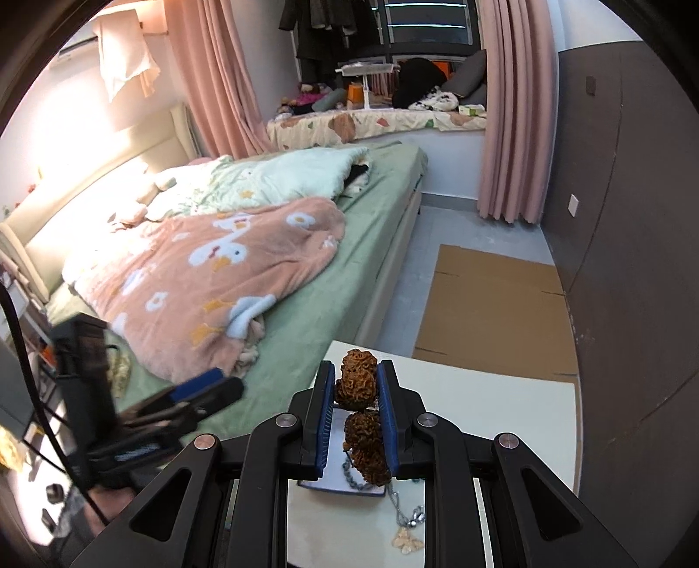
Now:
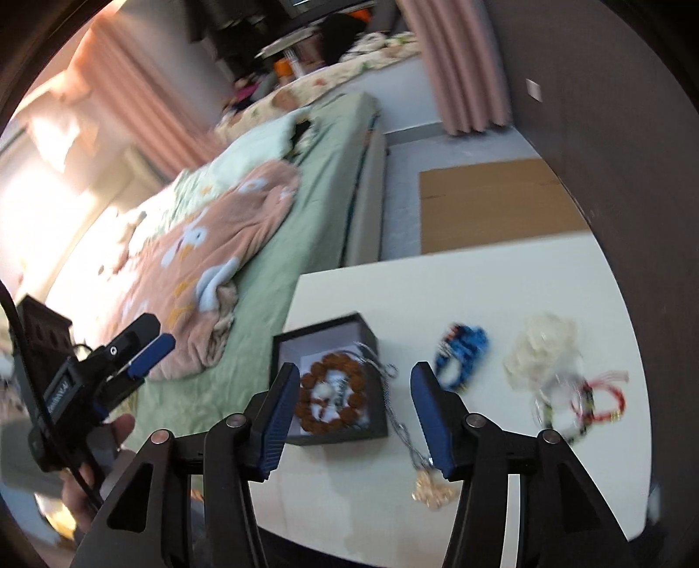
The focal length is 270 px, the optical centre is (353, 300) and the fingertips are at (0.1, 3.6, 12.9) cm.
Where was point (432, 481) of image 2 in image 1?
[409, 535]
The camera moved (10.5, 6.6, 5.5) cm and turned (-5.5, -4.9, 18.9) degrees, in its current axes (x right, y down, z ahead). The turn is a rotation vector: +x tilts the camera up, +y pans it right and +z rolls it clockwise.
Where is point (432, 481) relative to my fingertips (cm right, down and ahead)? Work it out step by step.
In image 1: (409, 535)
Lens distortion: too large to triangulate
Depth by eye: about 19.5 cm
Right of the camera: about 7.1 cm
Down from the camera: about 16.3 cm
Offset = (right, down, depth) - fingertips = (7.1, 16.3, 19.5) - (0.1, 3.6, 12.9) = (7.0, 12.7, 6.6) cm
Would the fingertips close on that exact spot? no
